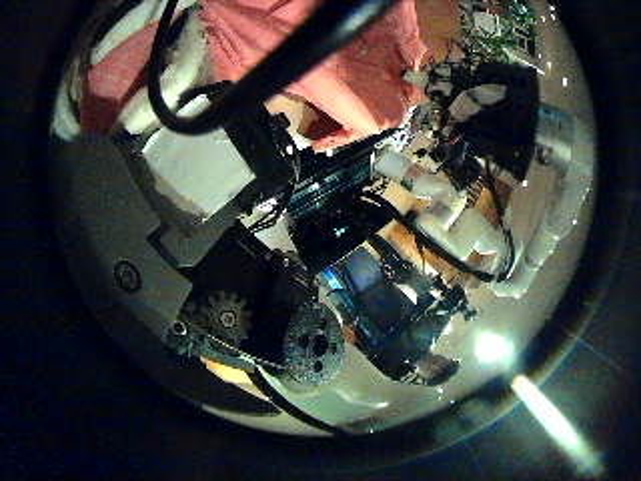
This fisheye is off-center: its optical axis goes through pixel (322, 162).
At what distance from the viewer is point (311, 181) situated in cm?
41.8

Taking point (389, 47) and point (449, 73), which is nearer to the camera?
point (449, 73)

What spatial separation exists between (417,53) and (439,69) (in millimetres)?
209

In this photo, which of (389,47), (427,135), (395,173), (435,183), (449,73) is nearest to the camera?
(449,73)

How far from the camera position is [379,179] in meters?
0.600

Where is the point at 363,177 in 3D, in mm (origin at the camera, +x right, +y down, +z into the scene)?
(150, 55, 544)

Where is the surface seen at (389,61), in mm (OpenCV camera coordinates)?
(150, -228, 283)

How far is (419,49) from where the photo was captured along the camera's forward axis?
294 millimetres

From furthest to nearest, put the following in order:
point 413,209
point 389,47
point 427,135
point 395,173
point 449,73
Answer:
point 413,209 → point 427,135 → point 395,173 → point 389,47 → point 449,73

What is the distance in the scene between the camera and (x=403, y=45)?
274mm

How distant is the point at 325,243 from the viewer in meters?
0.479

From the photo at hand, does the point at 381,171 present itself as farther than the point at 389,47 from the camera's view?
Yes

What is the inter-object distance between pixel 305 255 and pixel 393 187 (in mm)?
2417

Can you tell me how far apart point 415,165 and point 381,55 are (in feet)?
1.095

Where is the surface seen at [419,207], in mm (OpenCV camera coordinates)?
(3082, 1435, 4199)

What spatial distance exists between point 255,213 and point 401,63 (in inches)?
20.63

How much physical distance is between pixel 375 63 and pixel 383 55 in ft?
0.106

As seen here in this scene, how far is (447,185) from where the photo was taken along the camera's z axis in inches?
13.86

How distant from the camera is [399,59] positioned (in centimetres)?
29.4

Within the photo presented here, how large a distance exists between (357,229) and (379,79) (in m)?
0.445

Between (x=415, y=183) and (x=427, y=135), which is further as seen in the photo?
(x=427, y=135)

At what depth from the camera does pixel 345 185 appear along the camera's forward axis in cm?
51.0

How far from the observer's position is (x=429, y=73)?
0.593 feet
